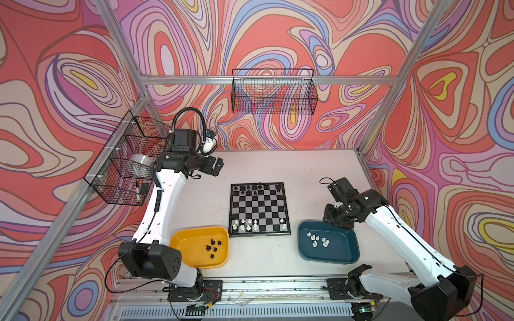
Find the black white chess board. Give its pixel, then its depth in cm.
(256, 209), 95.6 cm
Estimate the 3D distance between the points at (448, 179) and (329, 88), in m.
0.620
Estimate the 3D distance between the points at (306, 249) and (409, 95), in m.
0.823
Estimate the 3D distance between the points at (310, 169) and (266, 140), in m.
0.327
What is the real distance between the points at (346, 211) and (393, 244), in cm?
14.8
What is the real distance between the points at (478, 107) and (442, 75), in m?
0.193
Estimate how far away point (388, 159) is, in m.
1.021
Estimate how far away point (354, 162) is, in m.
1.195
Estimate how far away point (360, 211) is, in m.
0.533
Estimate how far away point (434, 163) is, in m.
0.749
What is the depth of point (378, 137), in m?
1.111
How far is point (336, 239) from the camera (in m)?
0.845
